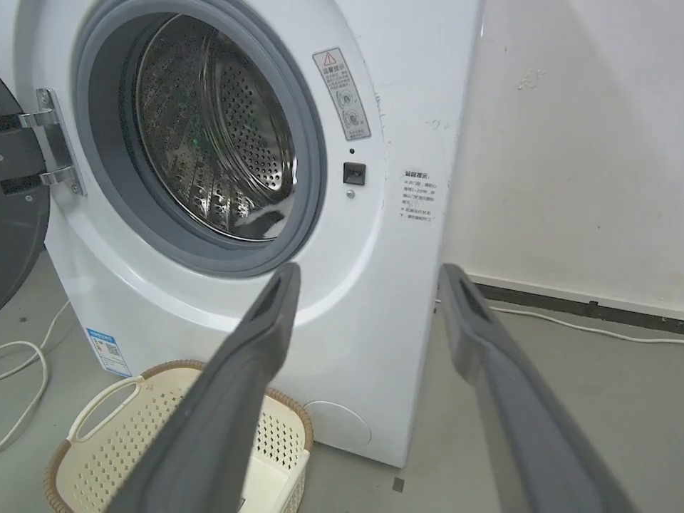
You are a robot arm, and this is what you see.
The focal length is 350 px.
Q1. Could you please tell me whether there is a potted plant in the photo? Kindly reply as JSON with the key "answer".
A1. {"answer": "no"}

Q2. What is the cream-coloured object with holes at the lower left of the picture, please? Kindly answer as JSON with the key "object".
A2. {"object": "basket"}

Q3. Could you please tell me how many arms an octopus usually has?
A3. Eight arms.

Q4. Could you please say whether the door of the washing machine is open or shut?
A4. It is open.

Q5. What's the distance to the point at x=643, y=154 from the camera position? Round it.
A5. 67 cm from the camera.

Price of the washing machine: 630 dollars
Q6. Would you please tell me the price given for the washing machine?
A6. The washing machine is priced at 630 dollars.

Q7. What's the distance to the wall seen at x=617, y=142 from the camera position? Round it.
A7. The depth is 68 cm.

